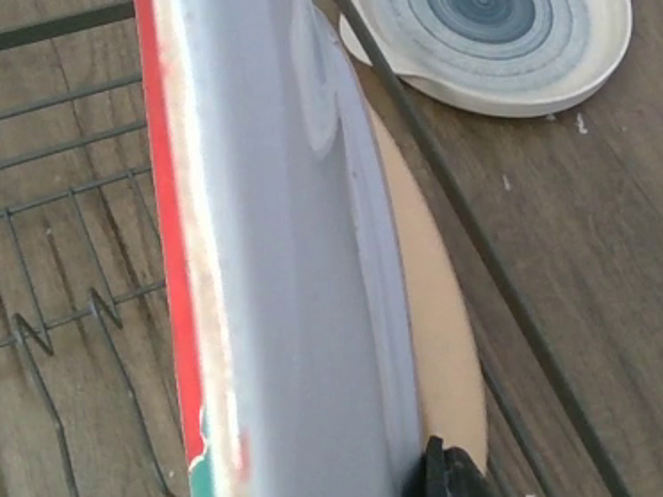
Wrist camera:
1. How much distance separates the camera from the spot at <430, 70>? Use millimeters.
about 413 mm
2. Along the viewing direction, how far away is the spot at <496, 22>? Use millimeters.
about 436 mm
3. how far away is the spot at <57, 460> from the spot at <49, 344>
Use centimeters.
about 5.4 cm
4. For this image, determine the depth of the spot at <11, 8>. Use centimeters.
about 40.9 cm
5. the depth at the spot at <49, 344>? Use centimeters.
about 33.3 cm
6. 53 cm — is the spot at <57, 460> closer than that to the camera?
yes
